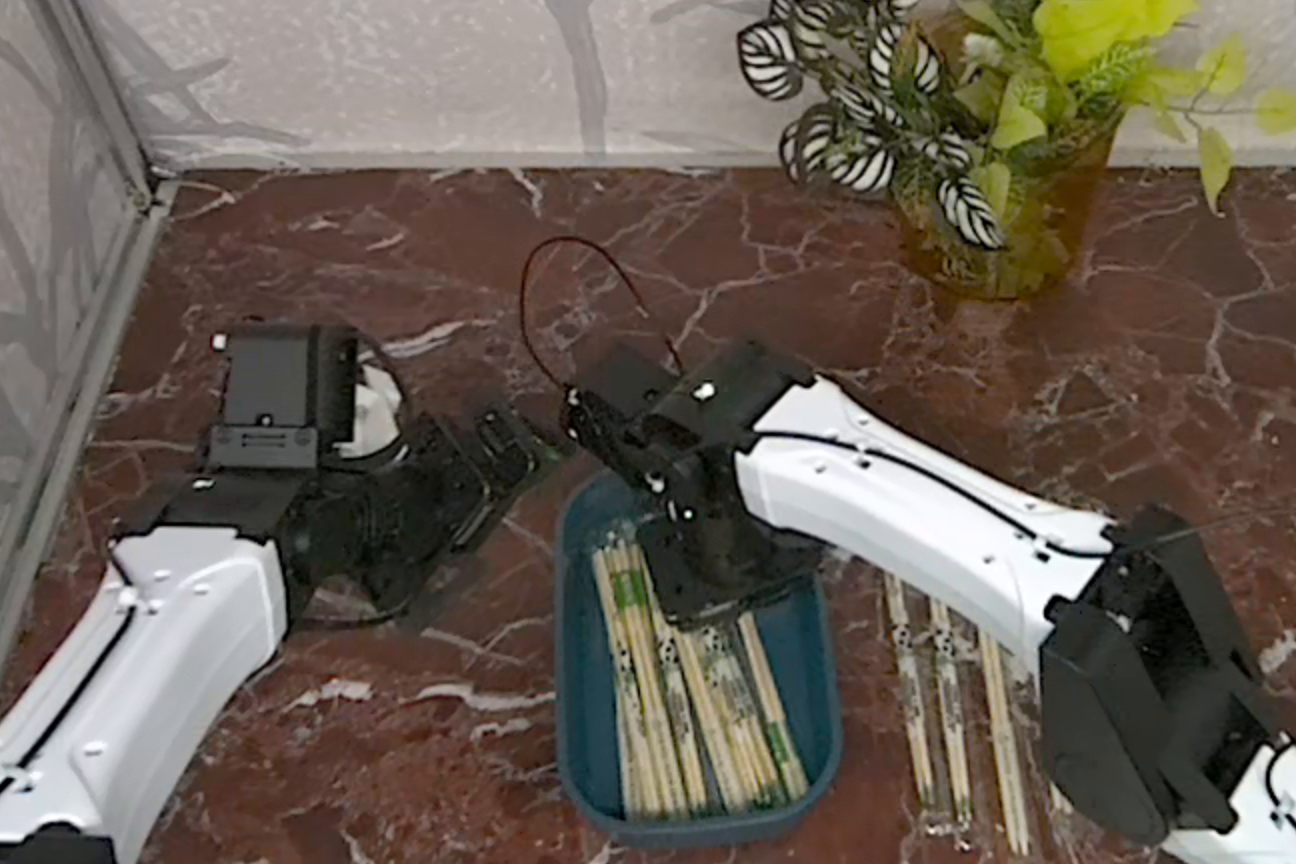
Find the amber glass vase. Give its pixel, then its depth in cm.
(1039, 203), 118.4 cm
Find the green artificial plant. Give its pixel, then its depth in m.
(1011, 105), 0.969 m
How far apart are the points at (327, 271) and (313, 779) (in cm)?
41.7
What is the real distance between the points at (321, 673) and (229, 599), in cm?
39.5
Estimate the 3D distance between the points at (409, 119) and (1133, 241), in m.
0.607
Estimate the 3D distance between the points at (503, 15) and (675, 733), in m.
0.572
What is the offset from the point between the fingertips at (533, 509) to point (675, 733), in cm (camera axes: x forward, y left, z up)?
3.1, -8.2, -14.2
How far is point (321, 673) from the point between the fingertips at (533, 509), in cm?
20.0
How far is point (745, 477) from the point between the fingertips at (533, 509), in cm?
21.9
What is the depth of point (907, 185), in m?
0.987
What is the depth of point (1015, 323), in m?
1.139
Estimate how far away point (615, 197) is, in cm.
121.2
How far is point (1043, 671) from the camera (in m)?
0.602
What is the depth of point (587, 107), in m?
1.234
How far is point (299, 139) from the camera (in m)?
1.257
